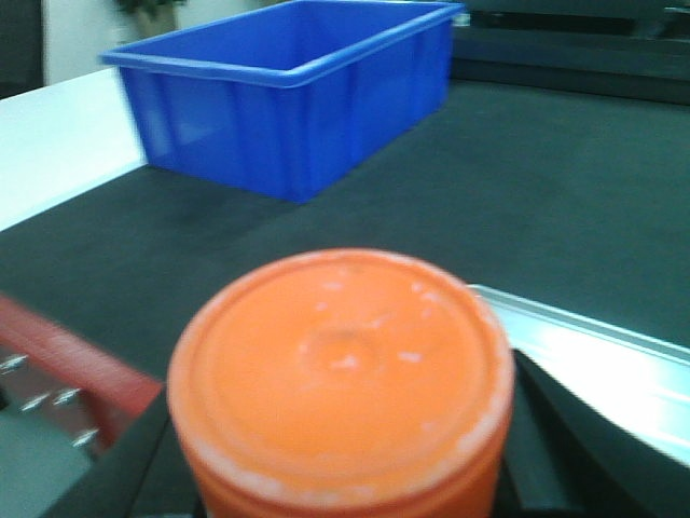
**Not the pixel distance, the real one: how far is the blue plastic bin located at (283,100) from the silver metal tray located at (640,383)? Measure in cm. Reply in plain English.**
45.8 cm or so.

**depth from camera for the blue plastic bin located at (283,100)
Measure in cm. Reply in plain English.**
The camera is 62.5 cm from the blue plastic bin located at (283,100).

